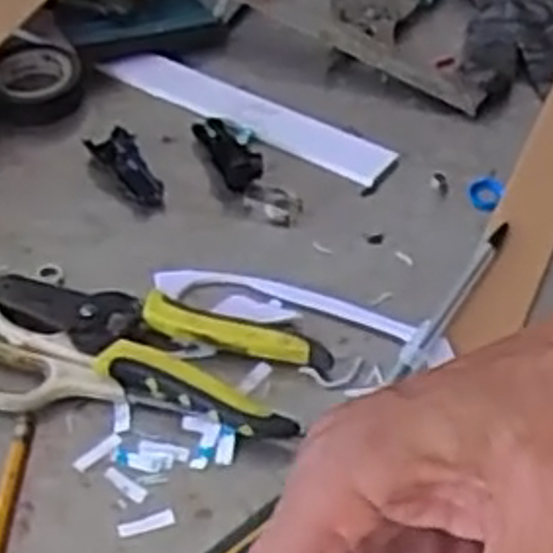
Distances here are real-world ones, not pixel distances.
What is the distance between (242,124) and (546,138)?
0.18 meters

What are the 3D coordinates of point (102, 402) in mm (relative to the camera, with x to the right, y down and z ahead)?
(-84, 61, 577)

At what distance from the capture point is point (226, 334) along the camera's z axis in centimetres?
59.1

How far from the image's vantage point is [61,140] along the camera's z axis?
704 mm

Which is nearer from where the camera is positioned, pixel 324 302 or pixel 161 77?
pixel 324 302

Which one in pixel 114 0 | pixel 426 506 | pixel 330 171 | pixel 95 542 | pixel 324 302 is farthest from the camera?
pixel 114 0

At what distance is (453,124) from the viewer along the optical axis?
0.72 meters

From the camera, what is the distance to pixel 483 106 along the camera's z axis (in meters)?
0.72

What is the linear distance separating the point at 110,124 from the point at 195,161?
2.34 inches

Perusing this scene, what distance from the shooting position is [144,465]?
55.4 cm

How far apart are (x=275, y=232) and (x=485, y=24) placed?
0.753 feet

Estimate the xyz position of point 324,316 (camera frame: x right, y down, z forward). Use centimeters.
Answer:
(2.5, 2.1, 61.2)

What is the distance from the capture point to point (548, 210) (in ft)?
2.15

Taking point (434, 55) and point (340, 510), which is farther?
point (434, 55)

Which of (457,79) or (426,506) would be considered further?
(457,79)

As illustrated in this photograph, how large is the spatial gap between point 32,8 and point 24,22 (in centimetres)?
1.3

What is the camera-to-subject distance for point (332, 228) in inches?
25.87

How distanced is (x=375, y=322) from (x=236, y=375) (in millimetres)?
78

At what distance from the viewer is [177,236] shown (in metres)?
0.66

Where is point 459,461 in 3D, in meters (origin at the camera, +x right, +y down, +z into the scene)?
(0.038, 0.038, 0.238)

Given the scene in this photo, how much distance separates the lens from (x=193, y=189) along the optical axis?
2.229 ft

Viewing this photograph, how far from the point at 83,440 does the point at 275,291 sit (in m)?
0.13

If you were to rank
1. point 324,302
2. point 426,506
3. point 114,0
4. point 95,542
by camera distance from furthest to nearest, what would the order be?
point 114,0 > point 324,302 > point 95,542 > point 426,506
